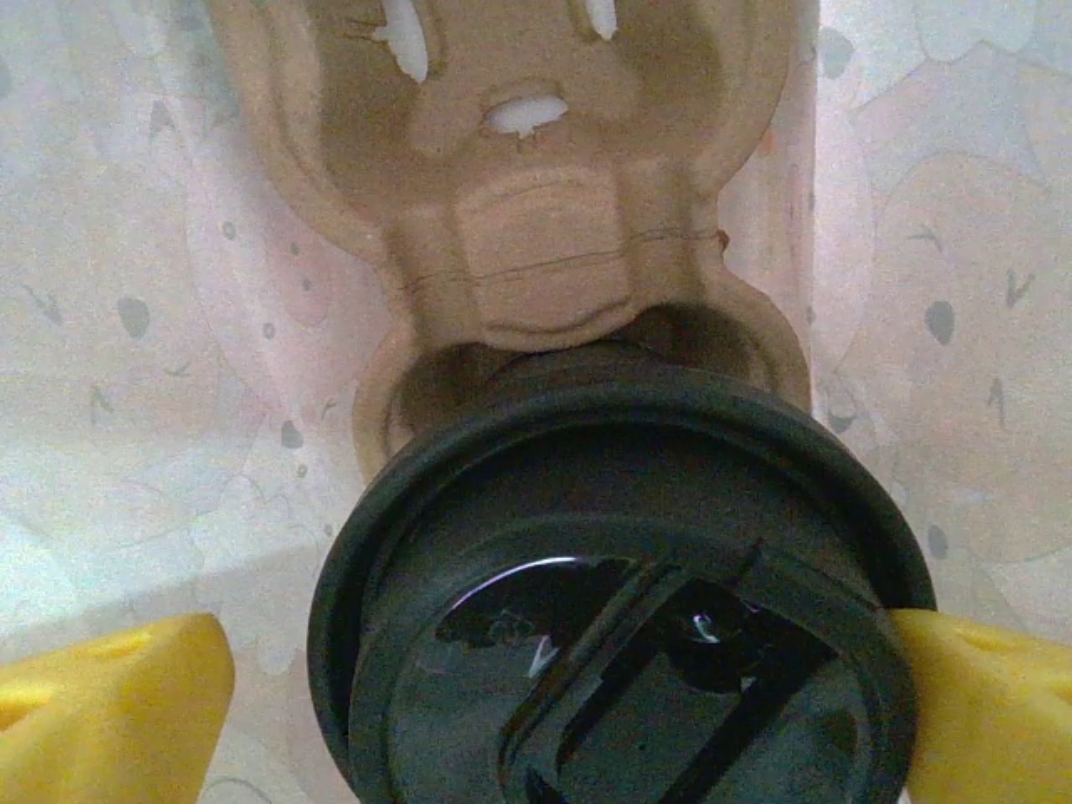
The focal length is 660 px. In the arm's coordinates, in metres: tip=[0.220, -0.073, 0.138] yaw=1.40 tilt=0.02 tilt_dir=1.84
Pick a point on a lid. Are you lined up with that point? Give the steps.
Lid: pixel (612, 590)
Going straight down, the gripper lands at: (547, 646)
Offset right in the image ~ 0.007 m
Offset up in the image ~ 0.022 m
Image right, in the arm's axes = (cos(yaw), sin(yaw)) = (cos(1.40), sin(1.40)) = (0.170, 0.985)
Image up, in the arm's axes = (-sin(yaw), cos(yaw)) = (-0.985, 0.170)
Move = offset right * image right + offset up * image up = 0.007 * (0.170, 0.985) + 0.022 * (-0.985, 0.170) = (-0.020, 0.011) m
Target = tip + move = (0.220, -0.073) + (-0.020, 0.011) = (0.200, -0.062) m
Distance to move = sqrt((-0.020)**2 + 0.011**2) = 0.023 m
Lined up (within 0.02 m)? 0.023 >= 0.02, so no
